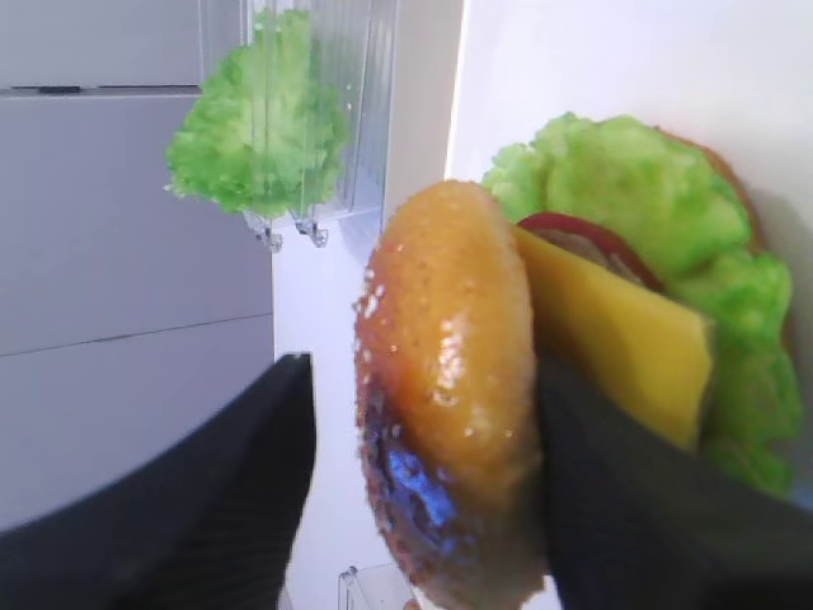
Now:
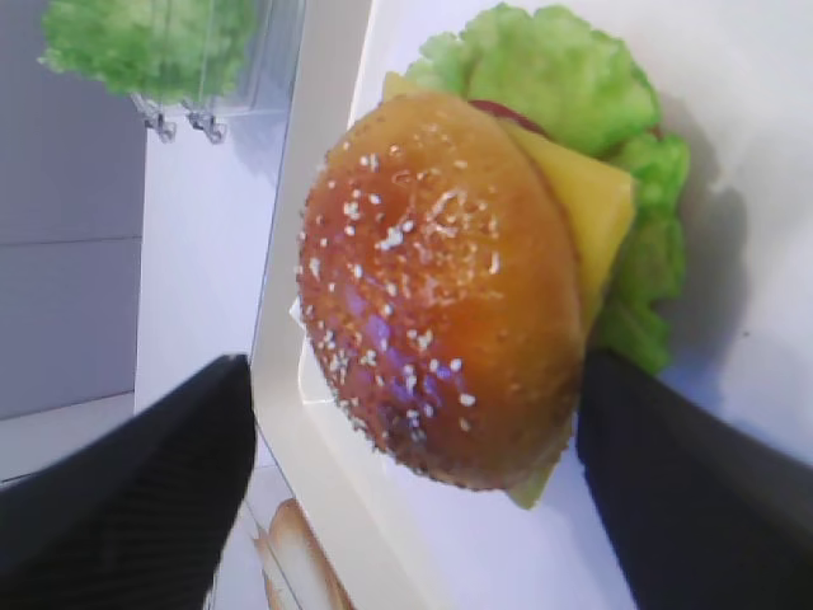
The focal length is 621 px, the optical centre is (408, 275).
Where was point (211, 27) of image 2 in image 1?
[307, 140]
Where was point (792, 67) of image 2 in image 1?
out of view
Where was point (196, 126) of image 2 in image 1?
[302, 232]
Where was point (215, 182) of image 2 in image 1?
[329, 271]
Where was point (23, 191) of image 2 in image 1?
[174, 280]
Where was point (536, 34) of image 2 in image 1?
[606, 146]
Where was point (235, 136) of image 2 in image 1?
[344, 233]
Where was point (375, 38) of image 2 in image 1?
[458, 137]
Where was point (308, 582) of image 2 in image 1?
out of view
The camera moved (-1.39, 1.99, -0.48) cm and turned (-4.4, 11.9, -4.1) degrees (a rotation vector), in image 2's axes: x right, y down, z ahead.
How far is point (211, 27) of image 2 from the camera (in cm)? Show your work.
Match in image 1: (307, 140)
Lens distortion: small
Without the rotation = (307, 140) rotated by (4.4, -11.9, 4.1) degrees = (177, 67)
Disparity in y = 67 - 27 = 40 px
Pixels from centre = 67 - 275 = -208 px
Depth = (focal length * move down - pixels from centre * move ahead) / disparity = (621 * 1.99 - (-208) * (-0.48)) / 40 = (1235.79 - 99.84) / 40 = 1135.95 / 40 = 28.4 cm
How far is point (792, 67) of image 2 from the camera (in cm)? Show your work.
Match in image 1: out of view, so can't triangulate
Depth by eye: about 13.1 cm
